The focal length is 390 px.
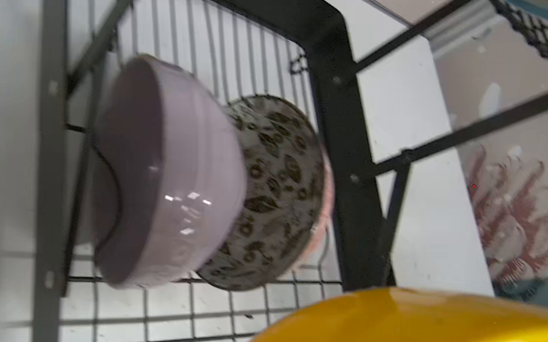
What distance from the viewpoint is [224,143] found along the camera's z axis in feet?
0.59

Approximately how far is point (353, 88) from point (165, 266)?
0.30 m

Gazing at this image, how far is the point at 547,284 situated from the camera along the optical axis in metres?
0.71

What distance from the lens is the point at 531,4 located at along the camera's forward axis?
20.1 cm

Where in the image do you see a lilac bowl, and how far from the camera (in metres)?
(158, 175), 0.152 metres

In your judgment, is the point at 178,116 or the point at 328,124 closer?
the point at 178,116

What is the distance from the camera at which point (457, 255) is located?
24.96 inches

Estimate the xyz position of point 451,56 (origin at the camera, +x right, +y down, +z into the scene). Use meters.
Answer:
(0.305, -0.186, 0.861)

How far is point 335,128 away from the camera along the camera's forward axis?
0.42 m

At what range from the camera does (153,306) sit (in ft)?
0.81

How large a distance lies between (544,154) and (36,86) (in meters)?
0.75

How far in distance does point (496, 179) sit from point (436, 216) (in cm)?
20.6

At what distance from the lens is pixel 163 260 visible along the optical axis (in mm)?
160

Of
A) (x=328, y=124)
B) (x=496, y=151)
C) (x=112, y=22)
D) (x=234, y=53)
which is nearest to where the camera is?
(x=112, y=22)

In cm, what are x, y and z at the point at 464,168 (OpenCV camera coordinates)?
(32.1, 0.6, 81.2)

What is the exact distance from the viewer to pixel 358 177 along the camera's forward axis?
0.39m

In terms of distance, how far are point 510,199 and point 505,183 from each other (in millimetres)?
26

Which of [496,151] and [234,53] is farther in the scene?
[496,151]
